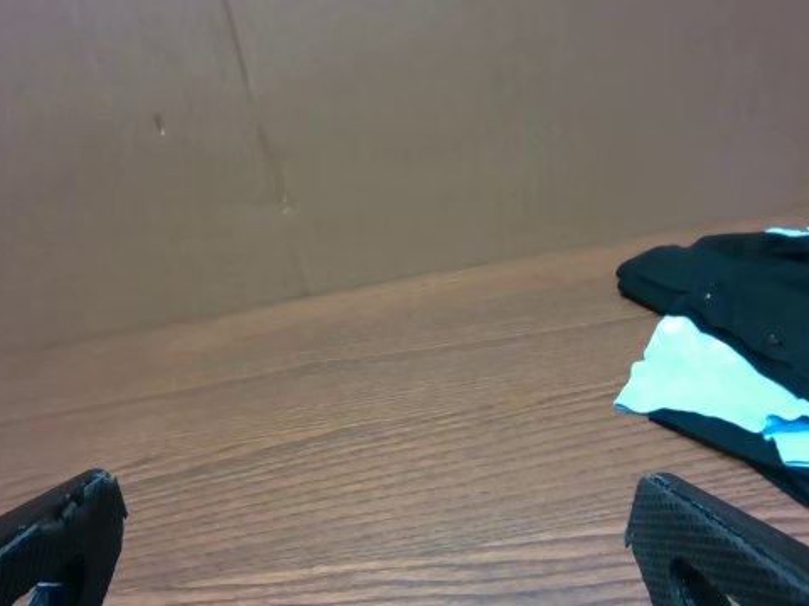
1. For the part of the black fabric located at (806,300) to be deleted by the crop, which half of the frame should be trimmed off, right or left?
right
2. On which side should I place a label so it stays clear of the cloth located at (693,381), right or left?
left
